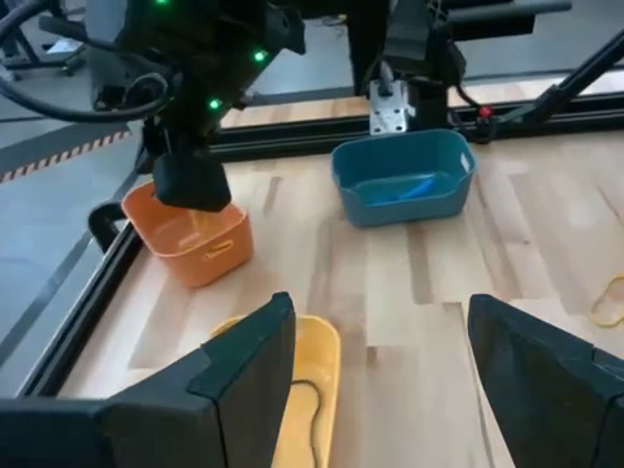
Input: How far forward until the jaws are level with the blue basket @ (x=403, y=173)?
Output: 42.9 centimeters
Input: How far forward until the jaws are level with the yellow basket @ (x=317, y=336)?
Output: 18.4 centimeters
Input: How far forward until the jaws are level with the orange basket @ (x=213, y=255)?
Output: 29.0 centimeters
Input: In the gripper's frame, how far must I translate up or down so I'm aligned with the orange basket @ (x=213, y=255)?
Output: down 10.3 centimeters
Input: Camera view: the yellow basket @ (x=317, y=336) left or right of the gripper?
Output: left
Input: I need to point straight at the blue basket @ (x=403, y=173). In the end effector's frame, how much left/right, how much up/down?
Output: right 6.1 centimeters; down 4.9 centimeters
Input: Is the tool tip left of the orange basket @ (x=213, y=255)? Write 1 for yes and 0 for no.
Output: 0
